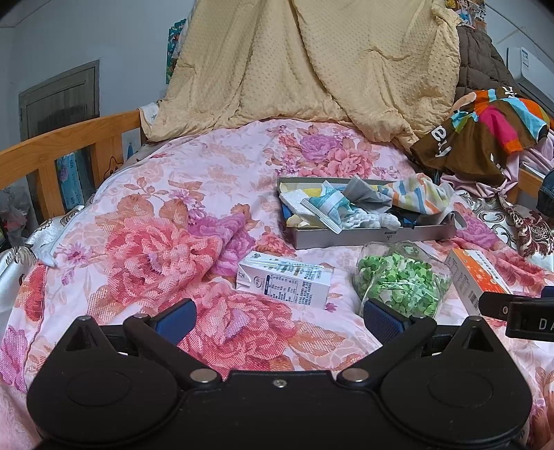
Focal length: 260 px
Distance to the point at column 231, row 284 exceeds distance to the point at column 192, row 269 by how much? 1.7 in
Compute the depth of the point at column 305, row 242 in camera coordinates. 15.9 in
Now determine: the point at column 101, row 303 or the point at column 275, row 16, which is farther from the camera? The point at column 275, row 16
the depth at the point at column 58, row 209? 13.8 in
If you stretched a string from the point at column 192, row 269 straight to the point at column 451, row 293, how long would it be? 14.1 in
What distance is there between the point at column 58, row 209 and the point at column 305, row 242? 18.2 in
